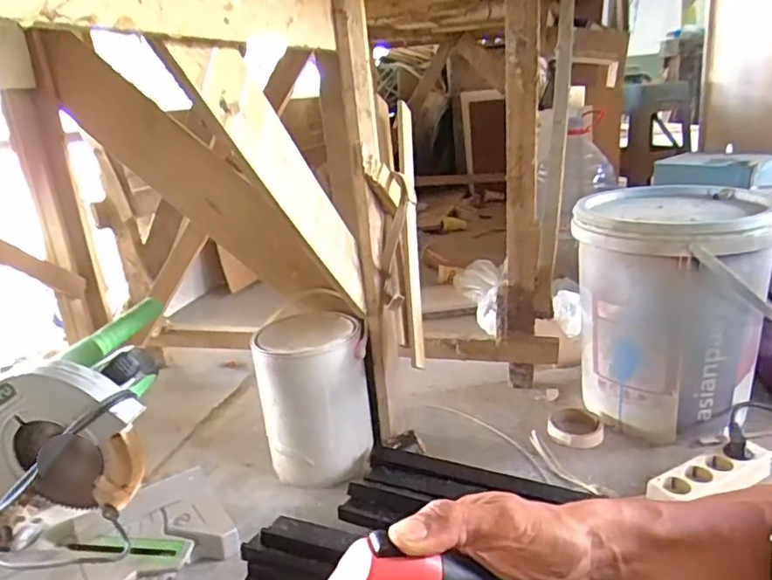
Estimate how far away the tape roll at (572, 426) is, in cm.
102.2
